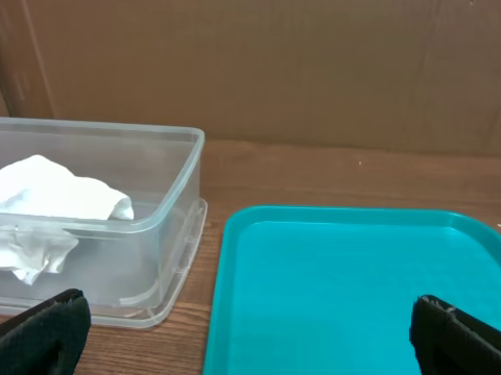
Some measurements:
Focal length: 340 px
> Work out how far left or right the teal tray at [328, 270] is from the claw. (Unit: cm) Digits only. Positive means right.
7.6
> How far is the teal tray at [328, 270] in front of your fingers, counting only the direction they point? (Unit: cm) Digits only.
19.5
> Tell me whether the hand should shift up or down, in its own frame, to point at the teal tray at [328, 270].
down
